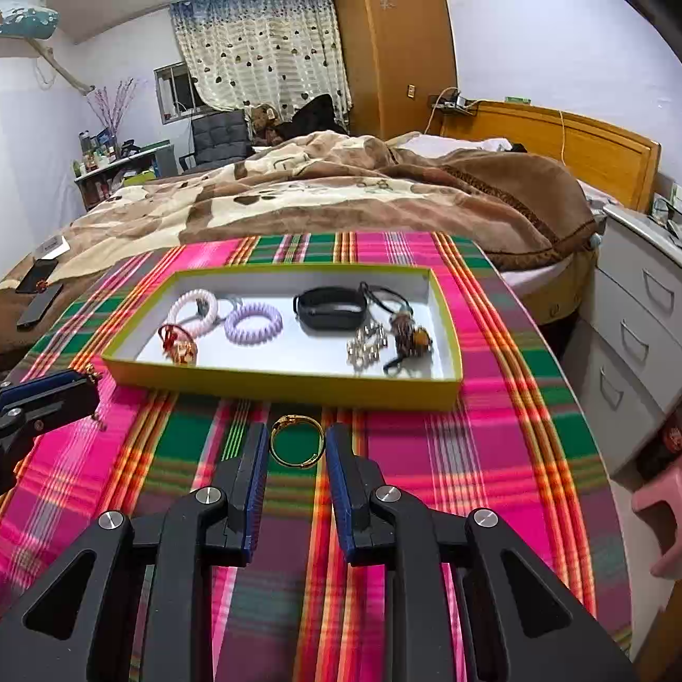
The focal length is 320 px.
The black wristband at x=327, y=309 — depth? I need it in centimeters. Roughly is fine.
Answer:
29 cm.
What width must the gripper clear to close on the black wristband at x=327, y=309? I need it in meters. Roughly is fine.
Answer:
0.07 m.
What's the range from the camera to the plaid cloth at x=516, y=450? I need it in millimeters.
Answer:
171 mm.
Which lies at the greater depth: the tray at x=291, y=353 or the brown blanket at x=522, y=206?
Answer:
The brown blanket.
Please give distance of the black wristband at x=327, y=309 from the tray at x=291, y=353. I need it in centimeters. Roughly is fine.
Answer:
6 cm.
